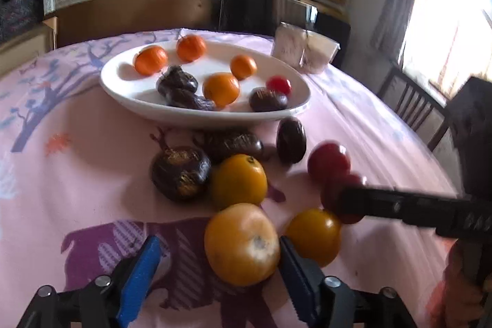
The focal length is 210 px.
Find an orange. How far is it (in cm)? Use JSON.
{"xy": [242, 242], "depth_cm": 9.4}
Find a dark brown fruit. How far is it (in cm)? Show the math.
Position in the image: (180, 170)
Edges: (151, 174), (209, 174)
Size in the image = 209 - 151 = 58 px
Actual size ≈ 3.8 cm
Depth = focal length × actual size / size in the image = 210 × 3.8 / 58 = 13.8 cm
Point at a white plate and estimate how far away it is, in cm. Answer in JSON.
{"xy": [134, 91], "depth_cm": 21.3}
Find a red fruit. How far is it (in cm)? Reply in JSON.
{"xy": [328, 161], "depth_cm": 15.5}
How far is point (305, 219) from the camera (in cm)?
11.4
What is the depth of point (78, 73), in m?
0.259
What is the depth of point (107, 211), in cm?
13.1
